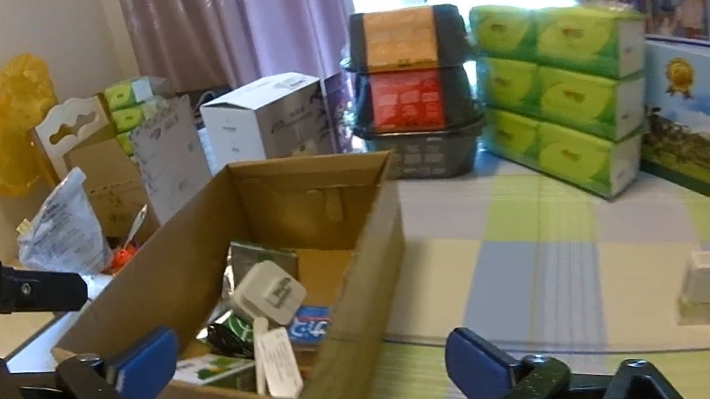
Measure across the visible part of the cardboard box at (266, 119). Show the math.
Actual size ≈ 17.9 cm
Edge pixels: (207, 130), (325, 110)
Size in the image = √((325 − 207)² + (130 − 110)²) = 120 px
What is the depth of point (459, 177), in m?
0.676
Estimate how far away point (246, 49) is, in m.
1.627
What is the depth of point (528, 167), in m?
0.648
